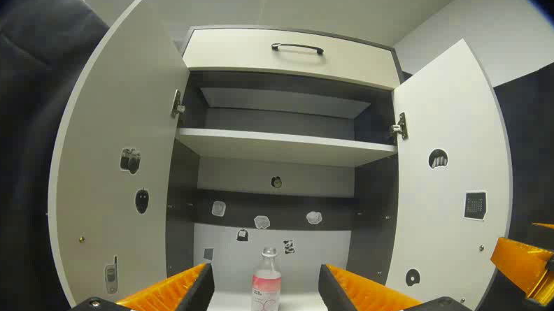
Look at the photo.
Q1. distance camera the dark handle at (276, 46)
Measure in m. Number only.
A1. 0.430

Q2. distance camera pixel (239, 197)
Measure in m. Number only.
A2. 0.613

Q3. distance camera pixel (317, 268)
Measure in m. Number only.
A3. 0.584

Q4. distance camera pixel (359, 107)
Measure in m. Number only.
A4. 0.582

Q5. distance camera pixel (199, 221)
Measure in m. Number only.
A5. 0.591

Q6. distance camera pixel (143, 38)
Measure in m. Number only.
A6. 0.216

